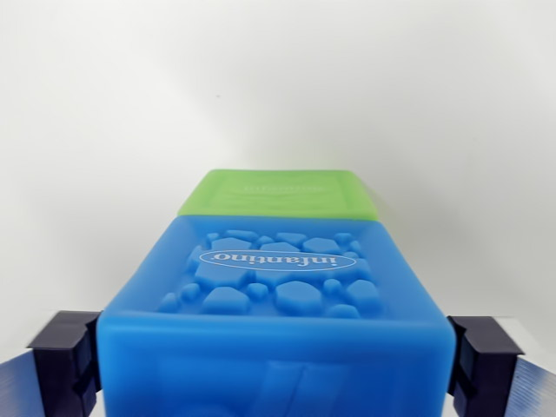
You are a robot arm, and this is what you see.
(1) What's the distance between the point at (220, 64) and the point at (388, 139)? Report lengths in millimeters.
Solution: 65
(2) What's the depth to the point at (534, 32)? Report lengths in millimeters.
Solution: 149
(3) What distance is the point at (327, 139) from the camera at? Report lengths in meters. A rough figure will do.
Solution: 0.16
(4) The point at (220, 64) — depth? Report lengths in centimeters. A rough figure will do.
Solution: 15
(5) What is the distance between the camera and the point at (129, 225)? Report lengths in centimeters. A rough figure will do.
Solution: 17
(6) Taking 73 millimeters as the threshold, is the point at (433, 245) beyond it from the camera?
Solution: yep
